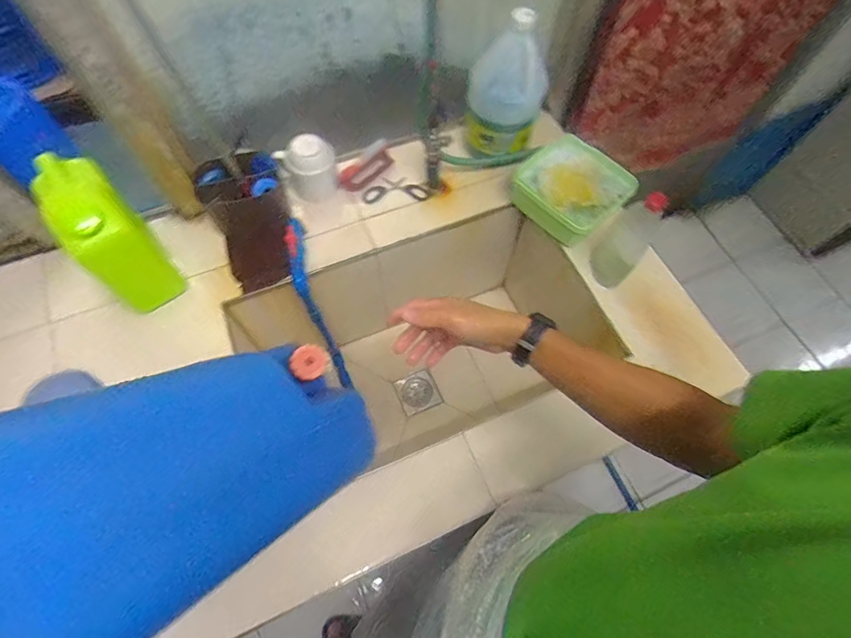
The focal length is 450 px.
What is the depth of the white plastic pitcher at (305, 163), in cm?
91.5
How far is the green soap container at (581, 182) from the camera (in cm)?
93.4
